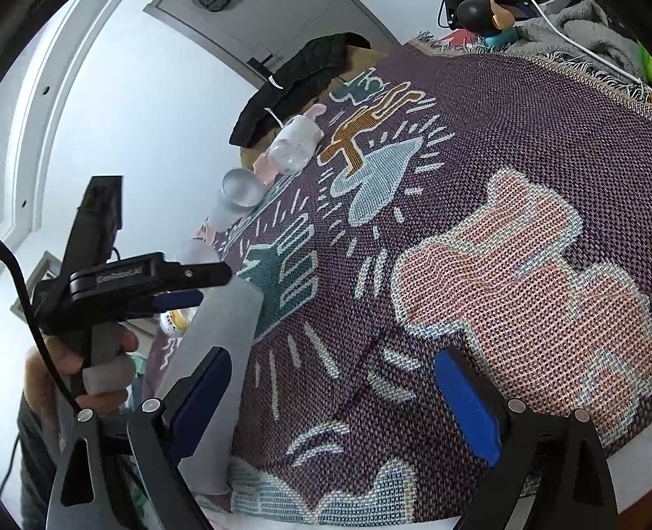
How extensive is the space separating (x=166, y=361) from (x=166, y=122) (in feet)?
5.654

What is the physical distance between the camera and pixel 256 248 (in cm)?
35.7

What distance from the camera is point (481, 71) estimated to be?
0.634 ft

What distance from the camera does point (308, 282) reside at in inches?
8.83

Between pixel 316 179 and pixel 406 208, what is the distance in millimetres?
185

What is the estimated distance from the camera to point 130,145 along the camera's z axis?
1.444m

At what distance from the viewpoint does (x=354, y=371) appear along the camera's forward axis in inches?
5.62

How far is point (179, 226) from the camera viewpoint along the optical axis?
198.7 centimetres

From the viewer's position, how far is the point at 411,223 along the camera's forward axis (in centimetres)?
17.1

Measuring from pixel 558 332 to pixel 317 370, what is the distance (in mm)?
140

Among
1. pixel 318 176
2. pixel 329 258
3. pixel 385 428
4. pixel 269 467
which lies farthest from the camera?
pixel 318 176

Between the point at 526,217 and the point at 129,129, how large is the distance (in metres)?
2.212

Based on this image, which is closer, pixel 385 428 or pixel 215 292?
pixel 385 428

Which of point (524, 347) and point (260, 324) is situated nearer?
point (524, 347)

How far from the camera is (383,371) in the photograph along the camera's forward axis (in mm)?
131

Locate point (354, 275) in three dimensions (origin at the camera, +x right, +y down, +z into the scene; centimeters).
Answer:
(2.0, 0.7, 18.5)

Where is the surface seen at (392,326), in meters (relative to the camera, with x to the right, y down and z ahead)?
(0.036, 0.033, 0.139)

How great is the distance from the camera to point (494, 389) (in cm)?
7.1

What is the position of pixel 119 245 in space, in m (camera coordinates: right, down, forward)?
(-1.983, -0.209, 1.994)

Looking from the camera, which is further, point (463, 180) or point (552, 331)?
point (463, 180)

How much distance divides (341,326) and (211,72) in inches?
71.79

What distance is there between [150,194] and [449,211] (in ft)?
7.348

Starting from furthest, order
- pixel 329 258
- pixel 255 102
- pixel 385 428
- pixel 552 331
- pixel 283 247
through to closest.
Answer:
pixel 255 102 → pixel 283 247 → pixel 329 258 → pixel 385 428 → pixel 552 331
